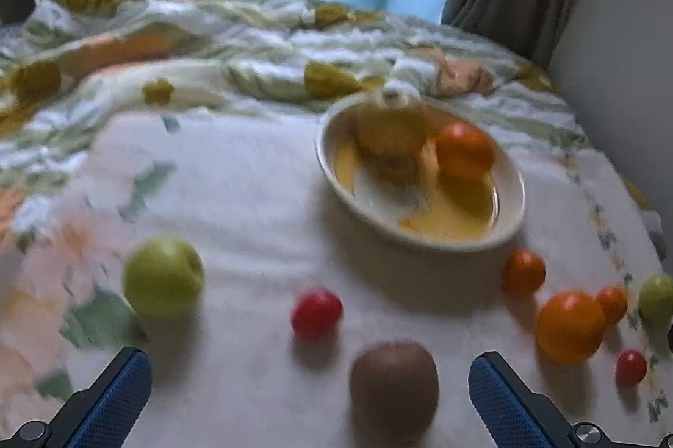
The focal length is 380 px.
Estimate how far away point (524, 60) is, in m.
1.05
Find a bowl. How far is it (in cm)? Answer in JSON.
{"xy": [506, 194], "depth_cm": 32.5}
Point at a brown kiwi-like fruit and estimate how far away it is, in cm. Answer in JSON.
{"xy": [394, 387], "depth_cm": 19.2}
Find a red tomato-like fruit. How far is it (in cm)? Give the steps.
Location: (316, 315)
Opposite edges: (302, 339), (329, 292)
Size in pixels = sqrt((329 - 302)^2 + (339 - 292)^2) = 54 px
Real size: about 3.5 cm
Distance = focal length * real size / size in pixels = 380 * 3.5 / 54 = 24.6 cm
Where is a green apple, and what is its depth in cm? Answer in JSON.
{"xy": [163, 271], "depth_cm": 21.1}
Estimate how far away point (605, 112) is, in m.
0.86
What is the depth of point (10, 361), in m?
0.20
